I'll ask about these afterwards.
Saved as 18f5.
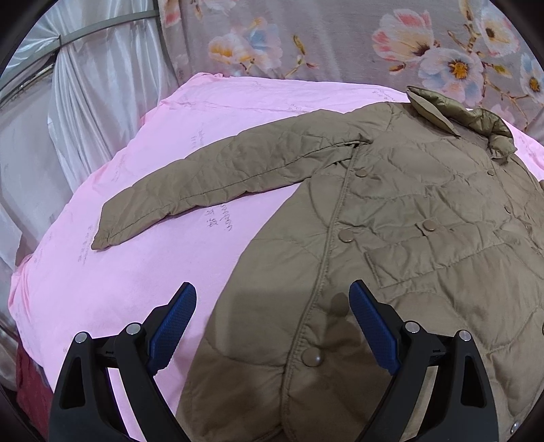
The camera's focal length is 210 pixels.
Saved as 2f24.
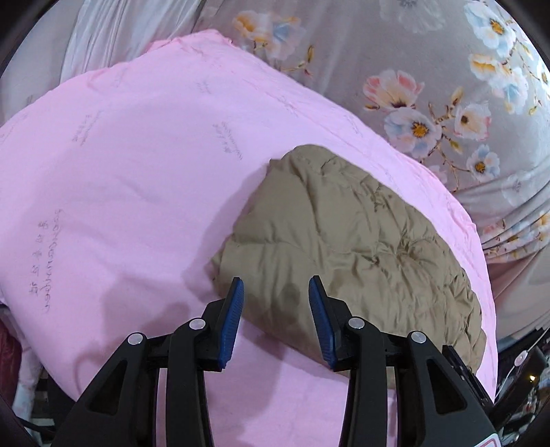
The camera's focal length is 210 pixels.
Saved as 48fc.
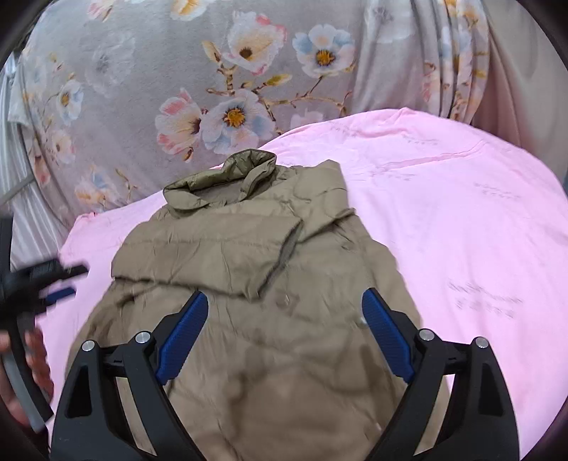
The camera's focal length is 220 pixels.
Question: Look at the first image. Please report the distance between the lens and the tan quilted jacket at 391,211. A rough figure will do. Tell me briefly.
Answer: 165 mm, roughly.

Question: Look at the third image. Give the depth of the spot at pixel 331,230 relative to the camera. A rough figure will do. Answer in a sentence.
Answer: The camera is 266 mm from the spot at pixel 331,230.

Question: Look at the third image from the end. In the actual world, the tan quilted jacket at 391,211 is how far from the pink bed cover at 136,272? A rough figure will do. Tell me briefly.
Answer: Best guess: 261 mm.

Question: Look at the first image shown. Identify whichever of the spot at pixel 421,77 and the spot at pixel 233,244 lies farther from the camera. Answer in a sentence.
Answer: My answer is the spot at pixel 421,77.

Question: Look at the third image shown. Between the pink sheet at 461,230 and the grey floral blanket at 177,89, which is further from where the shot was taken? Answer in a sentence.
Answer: The farther one is the grey floral blanket.

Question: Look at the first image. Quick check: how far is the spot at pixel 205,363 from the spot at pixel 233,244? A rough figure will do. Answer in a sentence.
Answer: That's roughly 112 mm.

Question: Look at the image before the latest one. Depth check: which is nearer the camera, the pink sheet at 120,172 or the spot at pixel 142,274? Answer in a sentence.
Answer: The spot at pixel 142,274 is the nearer one.

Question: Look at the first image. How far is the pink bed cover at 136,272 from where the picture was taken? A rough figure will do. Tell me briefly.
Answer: Looks like 190 mm.

